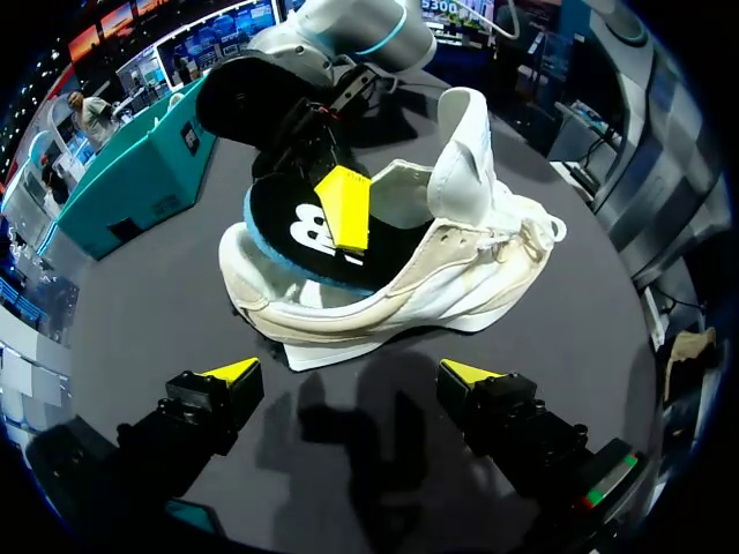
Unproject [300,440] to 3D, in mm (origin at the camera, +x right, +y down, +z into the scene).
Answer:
(-49, 132, 160)

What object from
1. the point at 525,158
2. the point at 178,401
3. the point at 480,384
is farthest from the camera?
the point at 525,158

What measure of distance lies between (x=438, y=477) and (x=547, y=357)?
148mm

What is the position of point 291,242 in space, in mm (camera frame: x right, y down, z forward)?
(-29, -14, 96)

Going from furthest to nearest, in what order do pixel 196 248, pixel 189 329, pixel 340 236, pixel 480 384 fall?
pixel 196 248, pixel 189 329, pixel 340 236, pixel 480 384

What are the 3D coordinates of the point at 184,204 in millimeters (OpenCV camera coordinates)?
(-269, -108, 287)

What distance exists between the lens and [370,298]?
12.2 centimetres

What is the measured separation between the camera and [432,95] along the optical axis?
440mm

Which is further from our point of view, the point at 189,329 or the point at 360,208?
the point at 189,329

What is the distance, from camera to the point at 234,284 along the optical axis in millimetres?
110

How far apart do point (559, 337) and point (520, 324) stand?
0.054 metres

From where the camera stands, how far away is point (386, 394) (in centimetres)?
17.7

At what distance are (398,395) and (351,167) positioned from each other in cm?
16.5

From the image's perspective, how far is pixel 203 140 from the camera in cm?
33.3

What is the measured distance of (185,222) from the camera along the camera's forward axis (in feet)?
0.926

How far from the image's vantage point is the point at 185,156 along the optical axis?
0.268 m

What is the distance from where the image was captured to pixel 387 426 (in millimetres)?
164

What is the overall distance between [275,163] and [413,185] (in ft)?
0.328

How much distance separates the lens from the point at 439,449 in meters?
0.151

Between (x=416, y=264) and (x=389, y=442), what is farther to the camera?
(x=389, y=442)

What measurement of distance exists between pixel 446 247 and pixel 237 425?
119 millimetres

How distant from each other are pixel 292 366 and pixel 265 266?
9.7 centimetres

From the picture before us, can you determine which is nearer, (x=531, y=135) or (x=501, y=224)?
(x=501, y=224)
